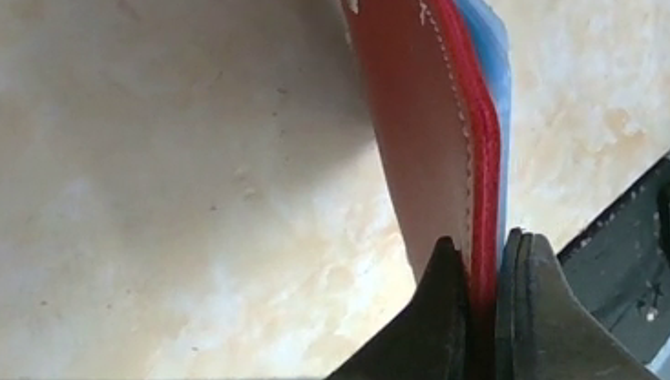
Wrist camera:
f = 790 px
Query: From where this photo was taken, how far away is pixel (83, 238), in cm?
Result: Depth: 20.8 centimeters.
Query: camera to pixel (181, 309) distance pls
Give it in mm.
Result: Looks like 231 millimeters.
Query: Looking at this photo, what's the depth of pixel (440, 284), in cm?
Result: Approximately 11.2 centimeters.
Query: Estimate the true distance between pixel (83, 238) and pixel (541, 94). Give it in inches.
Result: approx 8.0 inches
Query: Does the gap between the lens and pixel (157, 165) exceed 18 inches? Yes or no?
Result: No.
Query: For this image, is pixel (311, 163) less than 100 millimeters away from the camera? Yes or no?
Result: No.
